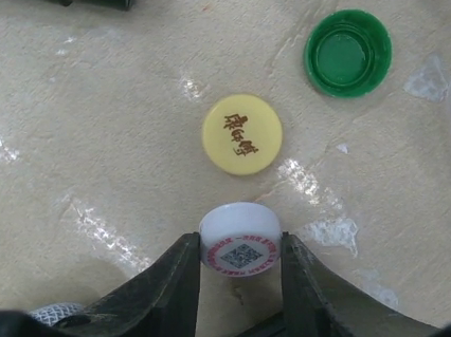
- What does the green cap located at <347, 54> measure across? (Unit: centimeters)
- 3.0 centimetres.
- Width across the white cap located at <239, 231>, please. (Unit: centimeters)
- 2.7 centimetres.
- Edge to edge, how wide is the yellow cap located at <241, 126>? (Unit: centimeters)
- 2.9 centimetres.
